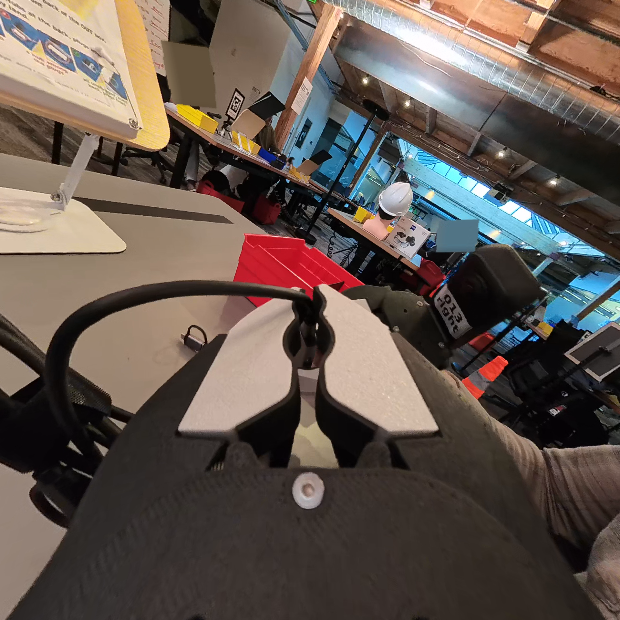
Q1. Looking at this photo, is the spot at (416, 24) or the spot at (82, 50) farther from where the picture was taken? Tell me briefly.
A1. The spot at (416, 24) is the more distant one.

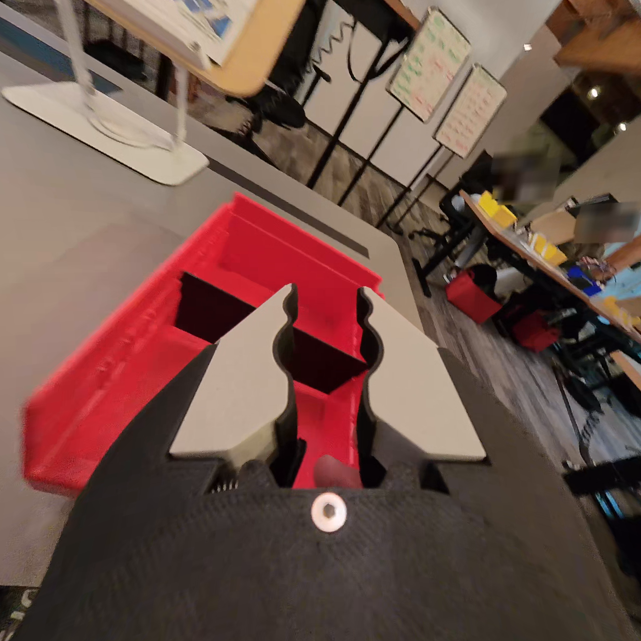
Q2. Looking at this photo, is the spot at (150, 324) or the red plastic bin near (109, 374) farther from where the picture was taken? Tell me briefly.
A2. The spot at (150, 324) is the more distant one.

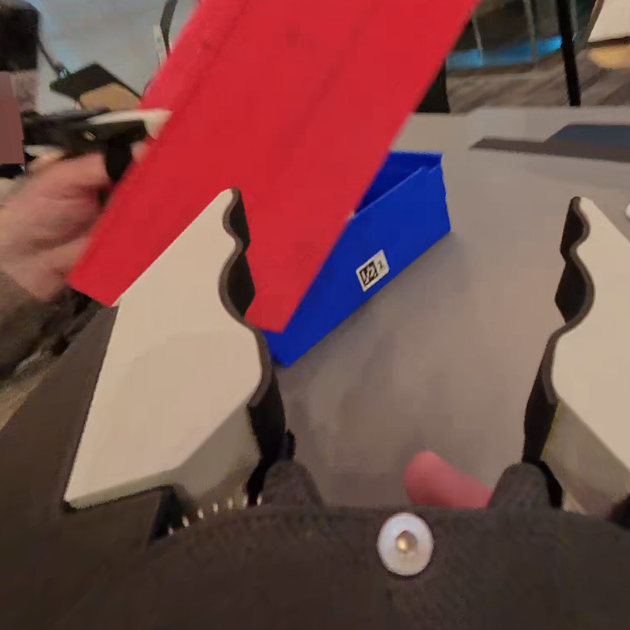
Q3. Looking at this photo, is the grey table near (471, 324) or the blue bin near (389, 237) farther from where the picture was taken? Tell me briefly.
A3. The blue bin is the more distant one.

